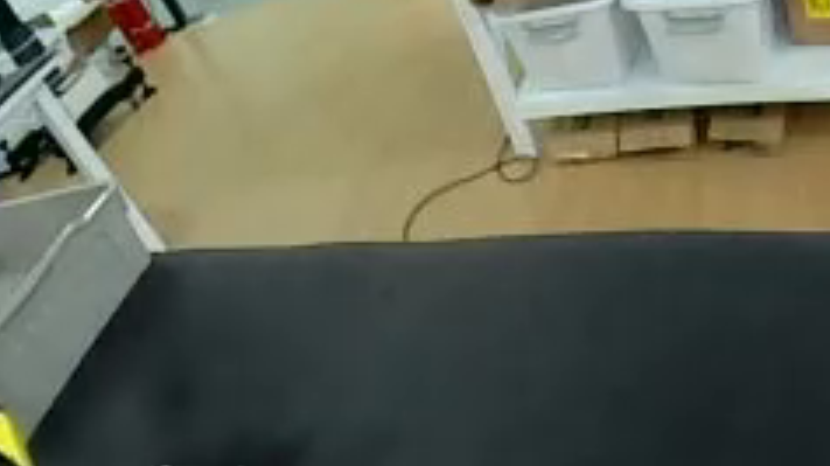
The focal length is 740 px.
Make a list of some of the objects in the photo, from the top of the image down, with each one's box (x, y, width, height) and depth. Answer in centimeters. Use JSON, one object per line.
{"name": "brown cardboard box", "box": [707, 105, 81, 46], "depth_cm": 151.4}
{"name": "brown cardboard box", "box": [616, 109, 81, 45], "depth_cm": 166.5}
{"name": "brown cardboard box", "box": [539, 116, 81, 49], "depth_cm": 176.2}

